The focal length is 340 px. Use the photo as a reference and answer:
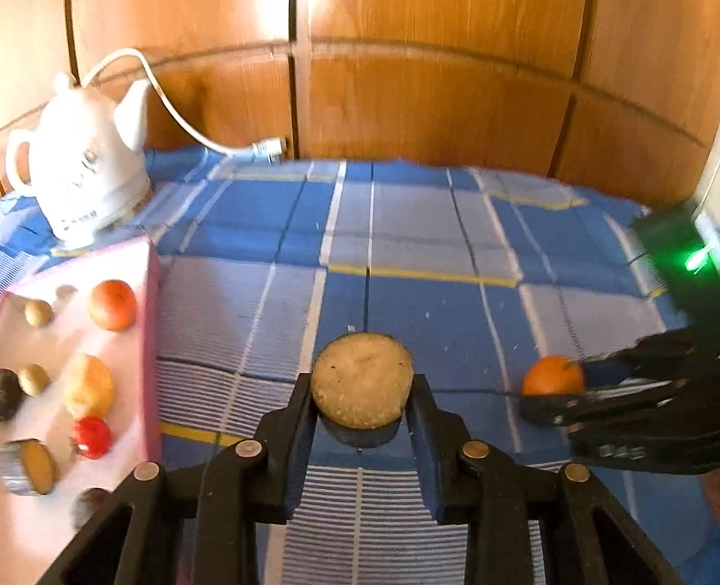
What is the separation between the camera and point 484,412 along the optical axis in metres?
0.196

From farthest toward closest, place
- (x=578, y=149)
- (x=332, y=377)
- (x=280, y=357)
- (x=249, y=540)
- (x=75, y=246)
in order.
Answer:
(x=578, y=149) → (x=75, y=246) → (x=280, y=357) → (x=332, y=377) → (x=249, y=540)

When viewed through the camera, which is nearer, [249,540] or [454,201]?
[249,540]

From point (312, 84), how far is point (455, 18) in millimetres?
208

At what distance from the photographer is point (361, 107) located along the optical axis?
0.410 metres

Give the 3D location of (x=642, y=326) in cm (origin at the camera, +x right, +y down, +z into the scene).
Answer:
(27.9, 3.3, 25.2)

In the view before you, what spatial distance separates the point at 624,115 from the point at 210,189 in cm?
61.7

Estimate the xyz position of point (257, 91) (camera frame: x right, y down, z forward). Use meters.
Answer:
(-0.138, -0.272, 0.391)

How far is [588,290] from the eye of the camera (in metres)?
0.281

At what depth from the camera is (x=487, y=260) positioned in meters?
0.303

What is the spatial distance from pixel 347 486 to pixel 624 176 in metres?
0.619

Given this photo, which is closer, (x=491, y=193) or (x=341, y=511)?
(x=341, y=511)

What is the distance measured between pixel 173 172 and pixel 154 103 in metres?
0.121

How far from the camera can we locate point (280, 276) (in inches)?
10.68

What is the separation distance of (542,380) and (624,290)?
204 millimetres

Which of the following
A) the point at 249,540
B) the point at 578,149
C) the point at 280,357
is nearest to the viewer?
the point at 249,540

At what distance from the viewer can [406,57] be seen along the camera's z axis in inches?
14.15

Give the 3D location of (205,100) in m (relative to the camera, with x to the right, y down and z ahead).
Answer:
(-0.217, -0.270, 0.393)

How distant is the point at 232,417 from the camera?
183 mm

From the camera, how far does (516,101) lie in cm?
38.5

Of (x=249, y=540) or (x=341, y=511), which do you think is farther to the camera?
(x=341, y=511)

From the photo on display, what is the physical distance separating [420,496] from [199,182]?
0.418 m

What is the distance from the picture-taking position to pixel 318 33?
337mm
